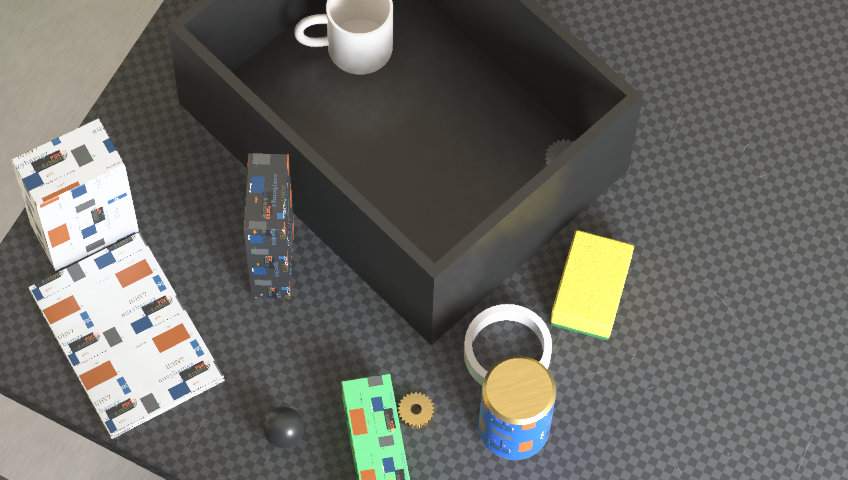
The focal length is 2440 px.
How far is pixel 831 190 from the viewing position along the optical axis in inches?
104.73

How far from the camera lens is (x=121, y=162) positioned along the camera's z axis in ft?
8.15

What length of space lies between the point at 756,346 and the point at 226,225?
1.908 feet

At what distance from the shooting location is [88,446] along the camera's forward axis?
10.383ft

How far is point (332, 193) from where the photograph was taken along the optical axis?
97.97 inches

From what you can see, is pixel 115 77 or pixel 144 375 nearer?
pixel 144 375

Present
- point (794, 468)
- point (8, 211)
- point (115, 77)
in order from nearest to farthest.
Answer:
point (794, 468)
point (115, 77)
point (8, 211)

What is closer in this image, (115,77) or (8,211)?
(115,77)

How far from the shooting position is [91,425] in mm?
2531

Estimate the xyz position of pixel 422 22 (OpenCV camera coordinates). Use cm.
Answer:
(-0.2, -24.4, 273.9)

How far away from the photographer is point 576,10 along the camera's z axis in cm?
275.2

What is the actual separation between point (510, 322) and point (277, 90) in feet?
1.23

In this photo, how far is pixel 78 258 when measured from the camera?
260.7 cm

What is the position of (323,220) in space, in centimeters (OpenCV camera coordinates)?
(-10.6, -2.1, 257.3)

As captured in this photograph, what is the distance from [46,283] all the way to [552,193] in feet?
1.79

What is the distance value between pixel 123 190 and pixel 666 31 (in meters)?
0.65

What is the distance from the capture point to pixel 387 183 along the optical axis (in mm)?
2652
